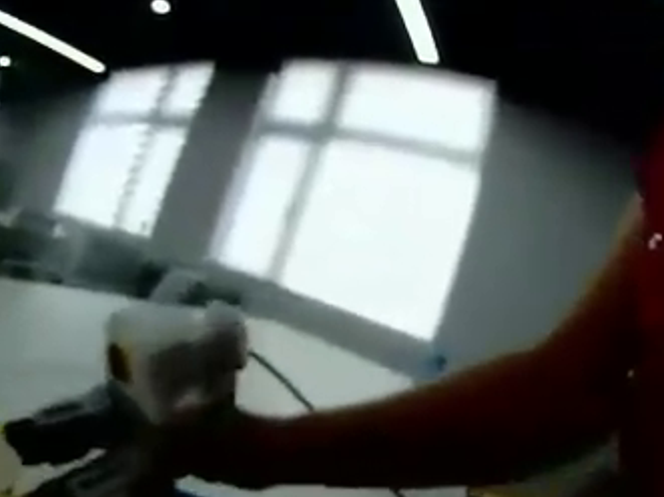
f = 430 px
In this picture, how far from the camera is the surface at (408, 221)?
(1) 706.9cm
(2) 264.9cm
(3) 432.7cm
(2)
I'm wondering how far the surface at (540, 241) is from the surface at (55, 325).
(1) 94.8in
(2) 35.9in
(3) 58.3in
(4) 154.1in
(1)
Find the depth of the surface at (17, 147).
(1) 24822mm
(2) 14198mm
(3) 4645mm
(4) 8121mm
(3)
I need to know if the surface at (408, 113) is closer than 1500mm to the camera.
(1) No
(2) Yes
(1)
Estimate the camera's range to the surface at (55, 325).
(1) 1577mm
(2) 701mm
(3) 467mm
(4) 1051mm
(2)
